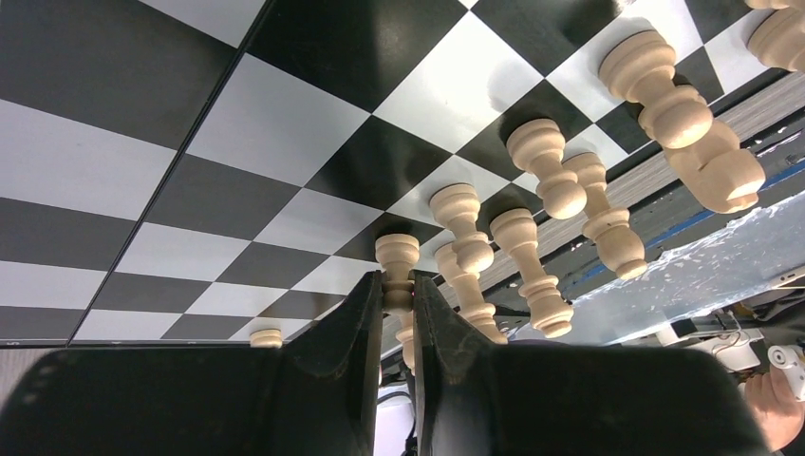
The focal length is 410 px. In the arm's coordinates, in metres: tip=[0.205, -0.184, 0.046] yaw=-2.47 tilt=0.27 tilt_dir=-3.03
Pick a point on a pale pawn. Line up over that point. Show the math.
Pale pawn: at (397, 258)
Where the gripper would land: (389, 260)
Gap right in the image ≈ 0.003 m
Gap up in the image ≈ 0.002 m
Image right, in the arm's axes = (cos(yaw), sin(yaw)) = (cos(-2.47), sin(-2.47)) = (-0.783, -0.622)
Image up, in the arm's axes = (-sin(yaw), cos(yaw)) = (0.622, -0.783)
Move = gap right * image right + gap up * image up = 0.003 * (-0.783, -0.622) + 0.002 * (0.622, -0.783) = (-0.001, -0.003) m
Target = tip + move = (0.205, -0.184) + (-0.001, -0.003) = (0.204, -0.187) m
Distance to move = sqrt((-0.001)^2 + (-0.003)^2) = 0.003 m
Already lined up (within 0.02 m)? 0.003 < 0.02, so yes
